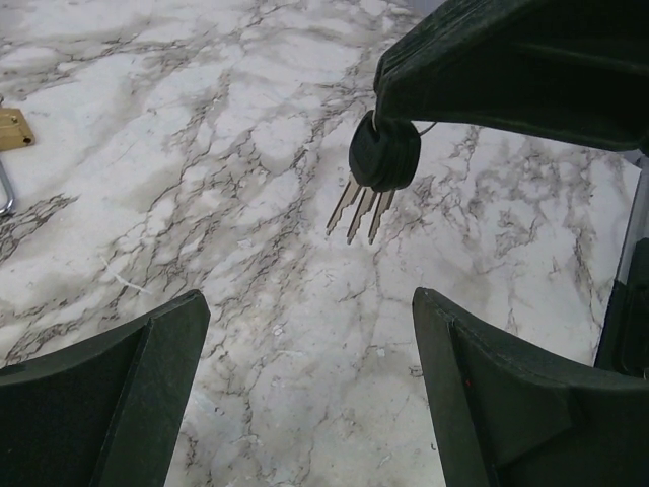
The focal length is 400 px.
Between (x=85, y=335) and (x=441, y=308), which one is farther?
(x=85, y=335)

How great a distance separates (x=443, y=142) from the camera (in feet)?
1.420

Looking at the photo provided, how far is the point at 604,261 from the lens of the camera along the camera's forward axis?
41.1 cm

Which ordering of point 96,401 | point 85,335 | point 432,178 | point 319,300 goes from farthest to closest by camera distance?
point 432,178, point 319,300, point 85,335, point 96,401

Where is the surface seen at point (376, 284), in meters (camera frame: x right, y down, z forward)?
(0.037, 0.027, 0.306)

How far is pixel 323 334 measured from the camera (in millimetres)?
271

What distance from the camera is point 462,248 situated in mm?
356

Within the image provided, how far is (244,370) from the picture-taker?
0.793ft

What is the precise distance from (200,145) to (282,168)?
0.069 m

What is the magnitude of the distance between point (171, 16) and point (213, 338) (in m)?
0.344

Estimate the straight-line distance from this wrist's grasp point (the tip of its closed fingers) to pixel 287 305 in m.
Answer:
0.128

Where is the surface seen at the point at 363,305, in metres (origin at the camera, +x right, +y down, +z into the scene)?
(0.026, 0.042, 0.293)

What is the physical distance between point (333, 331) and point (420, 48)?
20.3 centimetres

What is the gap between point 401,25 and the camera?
1.809 ft

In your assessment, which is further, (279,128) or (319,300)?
(279,128)

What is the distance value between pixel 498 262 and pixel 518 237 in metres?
0.048

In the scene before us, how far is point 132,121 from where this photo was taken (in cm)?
31.6

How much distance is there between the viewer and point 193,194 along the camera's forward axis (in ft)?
0.976

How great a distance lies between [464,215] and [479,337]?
305 mm

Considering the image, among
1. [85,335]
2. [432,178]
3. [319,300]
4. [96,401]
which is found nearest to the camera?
[96,401]

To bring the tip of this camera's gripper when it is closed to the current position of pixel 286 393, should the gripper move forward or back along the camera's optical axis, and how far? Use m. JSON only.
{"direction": "forward", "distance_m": 0.093}

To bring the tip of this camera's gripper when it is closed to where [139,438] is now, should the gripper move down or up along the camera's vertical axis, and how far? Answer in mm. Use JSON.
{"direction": "down", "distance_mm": 28}

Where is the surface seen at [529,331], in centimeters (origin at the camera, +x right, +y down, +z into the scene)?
(16.8, 6.9, 32.9)

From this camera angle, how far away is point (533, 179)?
0.451 m

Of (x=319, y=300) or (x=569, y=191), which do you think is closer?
(x=319, y=300)

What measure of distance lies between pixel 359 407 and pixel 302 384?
39 mm

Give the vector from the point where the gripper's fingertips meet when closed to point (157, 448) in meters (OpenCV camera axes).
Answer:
(-0.038, 0.035, -0.044)
